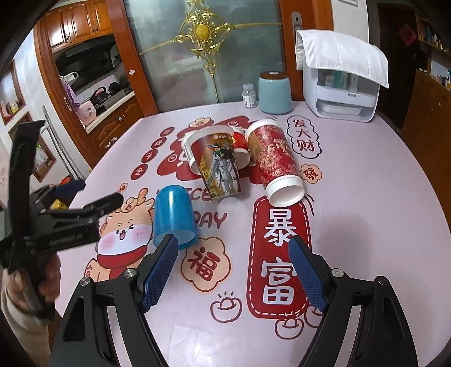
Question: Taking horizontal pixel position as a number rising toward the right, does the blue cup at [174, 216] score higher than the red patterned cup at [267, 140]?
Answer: No.

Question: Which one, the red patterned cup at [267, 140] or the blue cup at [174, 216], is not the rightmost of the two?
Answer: The blue cup.

